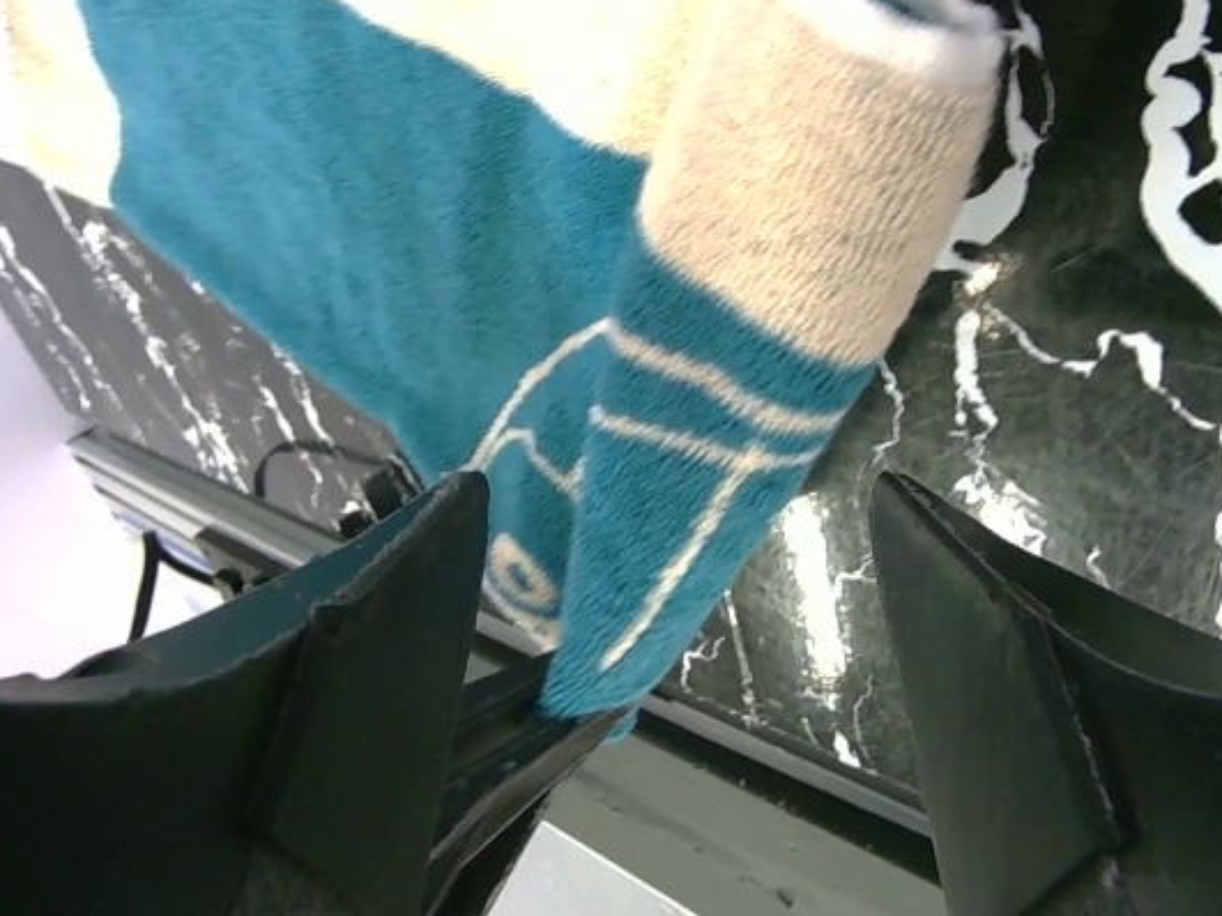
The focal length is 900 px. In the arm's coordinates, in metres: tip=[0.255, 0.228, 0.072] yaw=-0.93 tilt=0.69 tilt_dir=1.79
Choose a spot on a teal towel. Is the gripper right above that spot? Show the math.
Teal towel: pixel (737, 364)
Spot straight below the gripper: (719, 452)
Offset right in the image ≈ 0.000 m
Offset up in the image ≈ 0.017 m
Image right, in the arm's axes = (cos(yaw), sin(yaw)) = (cos(-0.93), sin(-0.93)) = (0.598, -0.802)
Image up, in the arm's axes = (-sin(yaw), cos(yaw)) = (0.802, 0.598)
Move = offset right × image right + offset up × image up = 0.000 × (0.598, -0.802) + 0.017 × (0.802, 0.598) = (0.014, 0.010) m
New position = tip + move = (0.255, 0.228) + (0.014, 0.010) = (0.269, 0.238) m
Length of the move = √(0.014² + 0.010²) = 0.017 m
Lined up (within 0.02 m)? 0.017 < 0.02, so yes
